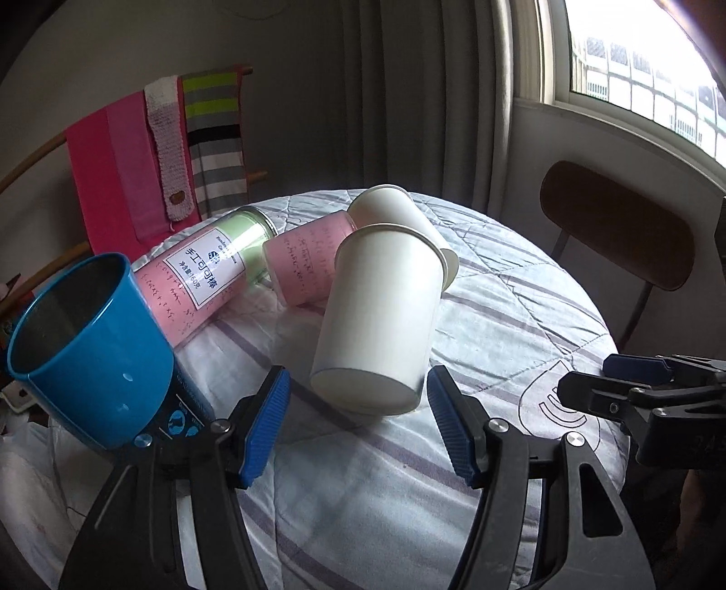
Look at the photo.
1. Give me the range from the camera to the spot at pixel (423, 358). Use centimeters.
Its depth is about 12.1 centimeters.
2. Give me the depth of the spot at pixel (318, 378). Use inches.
Roughly 4.6 inches from the viewpoint.
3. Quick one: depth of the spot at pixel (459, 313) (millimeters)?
Depth: 195 millimeters.
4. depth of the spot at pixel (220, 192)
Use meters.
It's 0.880 meters away.
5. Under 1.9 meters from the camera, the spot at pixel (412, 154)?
yep
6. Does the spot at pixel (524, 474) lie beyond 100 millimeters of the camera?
nope
